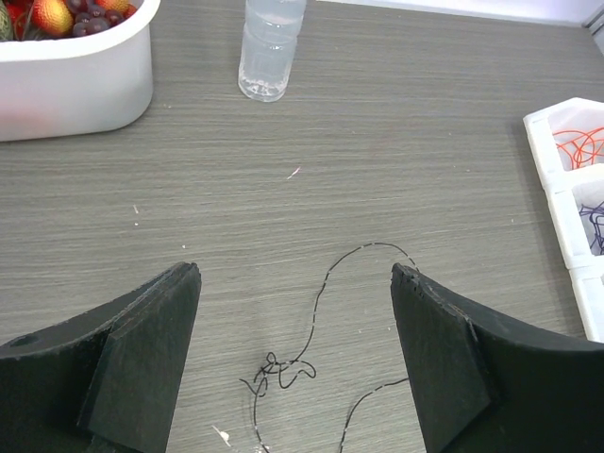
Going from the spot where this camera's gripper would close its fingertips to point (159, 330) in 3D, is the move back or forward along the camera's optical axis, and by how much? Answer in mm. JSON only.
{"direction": "back", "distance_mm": 43}

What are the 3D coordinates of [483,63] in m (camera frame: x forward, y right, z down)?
(0.628, 0.309, -0.282)

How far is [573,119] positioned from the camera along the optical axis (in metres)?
0.541

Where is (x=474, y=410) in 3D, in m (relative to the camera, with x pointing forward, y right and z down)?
(0.080, 0.037, 0.040)

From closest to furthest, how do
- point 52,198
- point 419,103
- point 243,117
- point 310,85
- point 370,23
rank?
point 52,198 < point 243,117 < point 310,85 < point 419,103 < point 370,23

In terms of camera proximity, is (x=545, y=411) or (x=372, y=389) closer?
(x=545, y=411)

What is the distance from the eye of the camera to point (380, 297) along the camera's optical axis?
41.7cm

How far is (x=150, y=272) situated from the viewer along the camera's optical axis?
37.3 centimetres

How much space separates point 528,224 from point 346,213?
0.264 metres

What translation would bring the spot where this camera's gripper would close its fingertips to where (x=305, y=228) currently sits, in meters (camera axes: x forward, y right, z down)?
(0.281, 0.006, -0.018)

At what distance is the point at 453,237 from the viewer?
0.471 metres

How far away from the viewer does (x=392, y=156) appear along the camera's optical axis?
1.647 feet

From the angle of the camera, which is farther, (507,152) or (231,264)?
(507,152)

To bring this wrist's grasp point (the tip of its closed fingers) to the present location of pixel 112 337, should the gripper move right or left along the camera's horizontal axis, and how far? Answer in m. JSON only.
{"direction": "left", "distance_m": 0.038}

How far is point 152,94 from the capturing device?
0.457m

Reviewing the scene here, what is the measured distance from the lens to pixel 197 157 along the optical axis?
437 mm

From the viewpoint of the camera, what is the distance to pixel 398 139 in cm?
51.6

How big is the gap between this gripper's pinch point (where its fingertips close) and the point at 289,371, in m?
0.248

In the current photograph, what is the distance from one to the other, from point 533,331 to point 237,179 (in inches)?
15.20

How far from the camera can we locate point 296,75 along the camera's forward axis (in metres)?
0.523

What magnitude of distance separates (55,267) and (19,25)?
10.71 inches

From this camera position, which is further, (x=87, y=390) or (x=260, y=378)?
(x=260, y=378)

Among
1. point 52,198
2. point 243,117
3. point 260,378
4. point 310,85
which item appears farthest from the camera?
point 310,85

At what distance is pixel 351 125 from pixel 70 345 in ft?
1.579

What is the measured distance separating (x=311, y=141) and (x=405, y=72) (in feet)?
0.716

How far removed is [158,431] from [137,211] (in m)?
0.328

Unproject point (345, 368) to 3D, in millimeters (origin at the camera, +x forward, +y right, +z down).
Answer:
(378, 44, 143)
